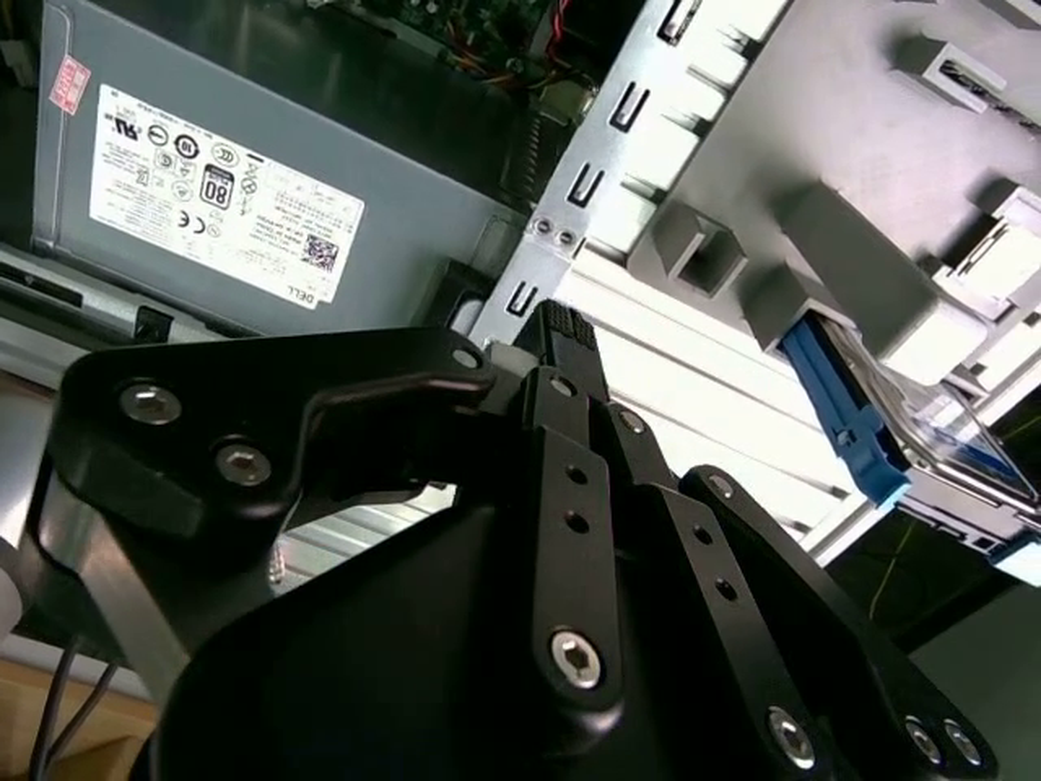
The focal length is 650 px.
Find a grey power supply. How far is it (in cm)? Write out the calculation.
Location: (262, 179)
Opposite edges: (38, 155), (499, 178)
Span in the image = sqrt((499 - 38)^2 + (178 - 155)^2) = 462 px
Actual span: about 13.6 cm
Distance from the camera = focal length * actual span / span in the image = 650 * 13.6 / 462 = 19.1 cm
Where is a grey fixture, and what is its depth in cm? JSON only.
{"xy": [848, 244], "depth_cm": 28.2}
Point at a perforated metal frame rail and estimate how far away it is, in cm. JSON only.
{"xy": [576, 179], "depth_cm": 16.9}
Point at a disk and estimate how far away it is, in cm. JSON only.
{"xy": [848, 415], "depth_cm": 27.4}
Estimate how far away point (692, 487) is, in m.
0.119
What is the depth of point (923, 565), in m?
1.623
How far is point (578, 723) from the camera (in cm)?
5.9
